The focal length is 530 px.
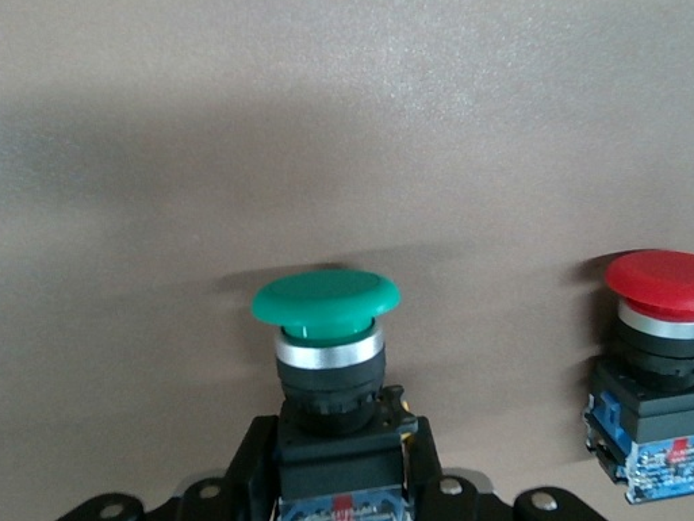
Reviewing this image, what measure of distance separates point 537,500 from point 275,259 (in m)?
0.097

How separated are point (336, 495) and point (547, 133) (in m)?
0.121

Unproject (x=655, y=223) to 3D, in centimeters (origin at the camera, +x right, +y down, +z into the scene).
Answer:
(10.3, -1.2, 16.8)

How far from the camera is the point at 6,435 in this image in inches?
6.74

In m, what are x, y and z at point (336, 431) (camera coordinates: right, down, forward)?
(-0.003, 0.045, 0.138)

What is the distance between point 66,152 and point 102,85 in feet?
0.070

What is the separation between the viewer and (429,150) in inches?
6.15

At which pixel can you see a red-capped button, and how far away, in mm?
[670,288], 147 mm

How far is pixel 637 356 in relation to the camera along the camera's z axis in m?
0.158

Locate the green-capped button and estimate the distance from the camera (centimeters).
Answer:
[325, 303], 13.4 centimeters

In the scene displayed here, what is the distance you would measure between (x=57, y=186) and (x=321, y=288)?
0.081 m

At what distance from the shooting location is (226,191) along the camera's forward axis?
0.510 ft

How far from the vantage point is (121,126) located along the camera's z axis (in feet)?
0.487

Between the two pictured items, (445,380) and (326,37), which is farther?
(445,380)

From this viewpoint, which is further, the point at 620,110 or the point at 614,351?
the point at 614,351

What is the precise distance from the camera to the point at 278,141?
152mm

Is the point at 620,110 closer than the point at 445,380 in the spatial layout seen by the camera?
Yes

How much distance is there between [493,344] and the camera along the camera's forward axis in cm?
17.6

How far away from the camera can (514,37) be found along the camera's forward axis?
0.149 metres
